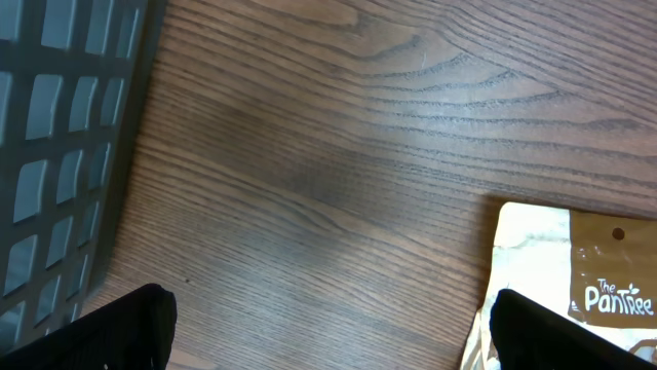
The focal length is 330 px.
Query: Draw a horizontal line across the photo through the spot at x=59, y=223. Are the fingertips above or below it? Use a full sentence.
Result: The fingertips appear below the spot at x=59, y=223 in the photo.
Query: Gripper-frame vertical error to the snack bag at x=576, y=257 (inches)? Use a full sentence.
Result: The up/down move of the end effector in its own frame that lines it up with the snack bag at x=576, y=257 is 2.6in down.
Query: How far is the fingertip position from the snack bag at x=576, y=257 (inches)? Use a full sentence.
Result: The separation between the fingertips and the snack bag at x=576, y=257 measures 8.0in.
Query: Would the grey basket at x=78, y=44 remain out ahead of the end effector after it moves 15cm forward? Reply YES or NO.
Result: NO
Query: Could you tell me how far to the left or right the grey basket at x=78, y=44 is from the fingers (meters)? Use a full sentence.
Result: The lateral move that lines the hand up with the grey basket at x=78, y=44 is 0.104m to the left.
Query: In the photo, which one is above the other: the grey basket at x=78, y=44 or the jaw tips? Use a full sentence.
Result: The grey basket at x=78, y=44 appears above the jaw tips in the photo.
